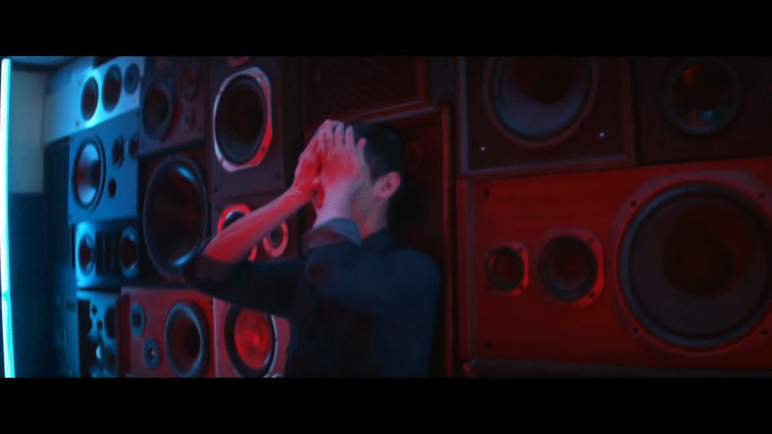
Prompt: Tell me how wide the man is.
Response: ~49cm

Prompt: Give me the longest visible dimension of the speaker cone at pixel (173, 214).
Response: ~32cm

